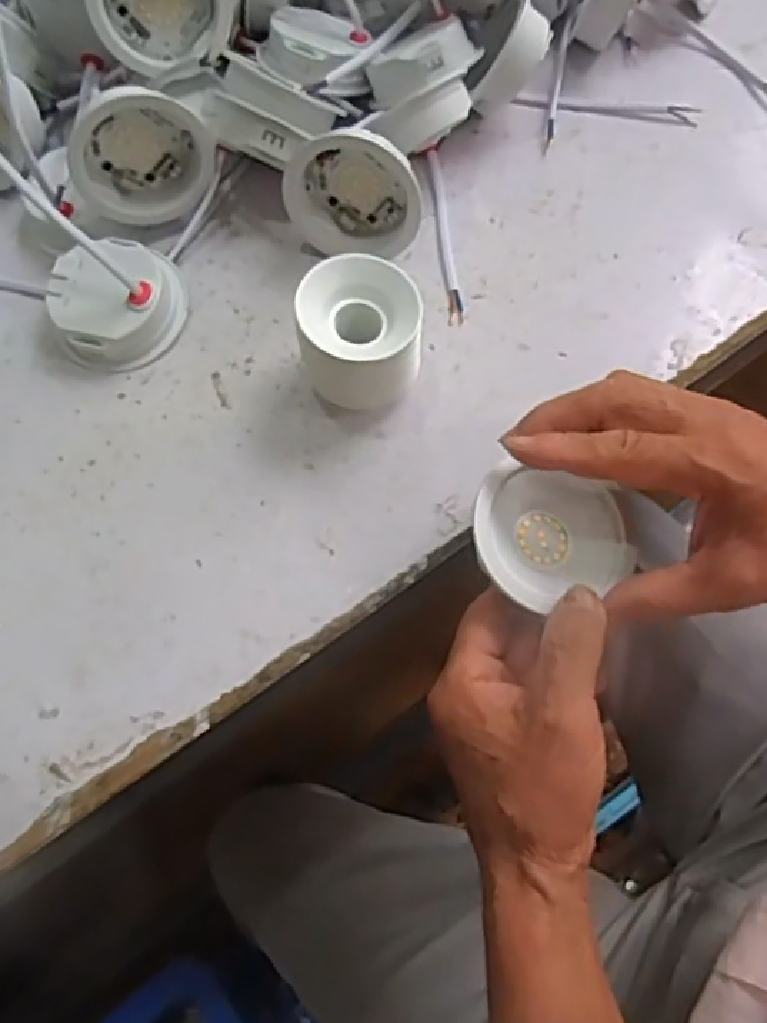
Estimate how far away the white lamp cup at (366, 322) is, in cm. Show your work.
Opposite edges: (355, 253), (355, 411)
True size ≈ 7.7 cm
Size in the image = 411 - 253 = 158 px
Focal length ≈ 820 px
Distance from the camera = focal length × true size / size in the image = 820 × 7.7 / 158 = 40.0 cm
